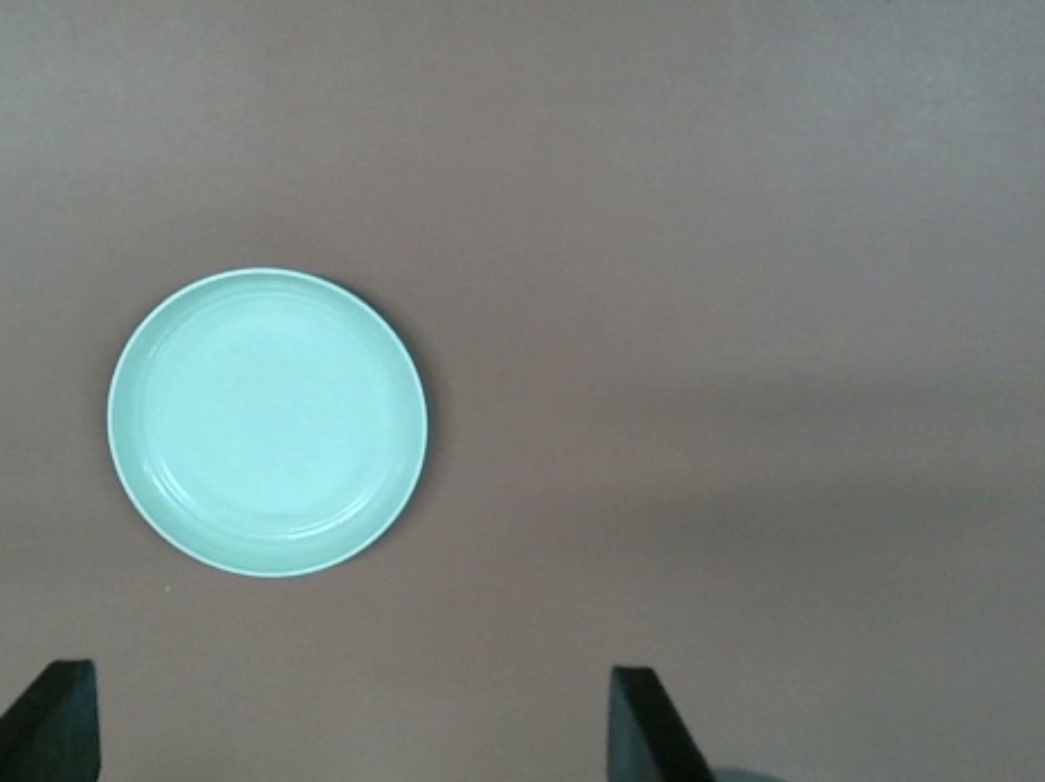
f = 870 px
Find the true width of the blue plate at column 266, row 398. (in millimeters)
The width across the blue plate at column 266, row 398 works out to 198 mm.
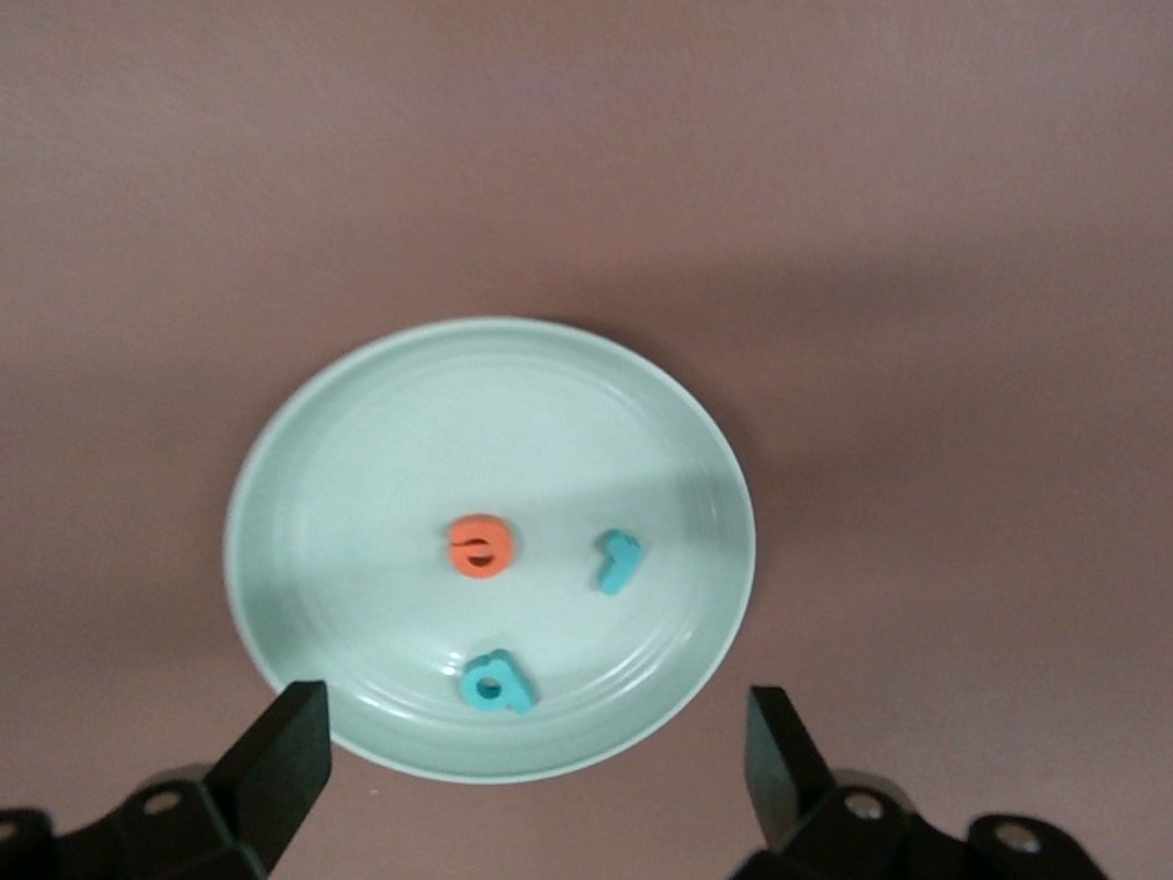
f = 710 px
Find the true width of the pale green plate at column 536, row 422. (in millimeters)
The width across the pale green plate at column 536, row 422 works out to 197 mm.
